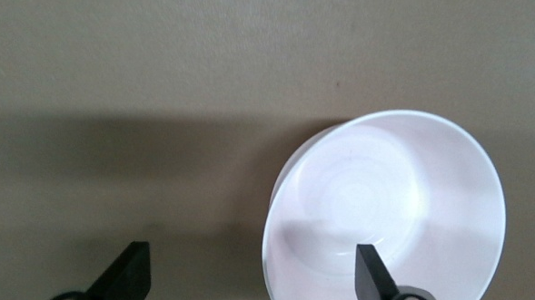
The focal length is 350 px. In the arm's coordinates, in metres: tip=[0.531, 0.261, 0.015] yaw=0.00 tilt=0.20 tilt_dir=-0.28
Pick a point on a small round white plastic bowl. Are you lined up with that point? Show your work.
Small round white plastic bowl: at (399, 181)
Going straight down, the gripper lands at: (248, 230)
Gap right in the image ≈ 0.084 m
Gap up in the image ≈ 0.020 m
Image right, in the arm's axes = (cos(yaw), sin(yaw)) = (cos(0.00), sin(0.00)) = (1.000, 0.000)
Image up, in the arm's axes = (-sin(yaw), cos(yaw)) = (0.000, 1.000)
Move = gap right * image right + gap up * image up = 0.084 * (1.000, 0.000) + 0.020 * (0.000, 1.000) = (0.084, 0.020) m
New position = tip + move = (0.531, 0.261) + (0.084, 0.020) = (0.615, 0.281) m
Distance to move = sqrt(0.084^2 + 0.020^2) = 0.086 m
Lined up (within 0.02 m)? 0.086 >= 0.02, so no
